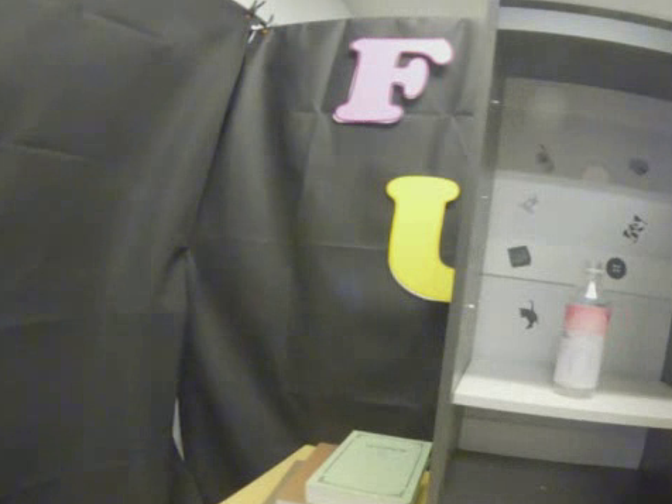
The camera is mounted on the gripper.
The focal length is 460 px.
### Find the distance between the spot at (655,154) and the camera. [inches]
About 27.7 in.

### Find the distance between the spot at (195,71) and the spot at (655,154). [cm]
About 118.2 cm.

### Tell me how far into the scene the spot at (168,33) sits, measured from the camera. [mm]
About 1078 mm.

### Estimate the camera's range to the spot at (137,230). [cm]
About 104.2 cm.

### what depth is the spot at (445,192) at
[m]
About 1.025 m.

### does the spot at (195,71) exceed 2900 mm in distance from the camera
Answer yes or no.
No.

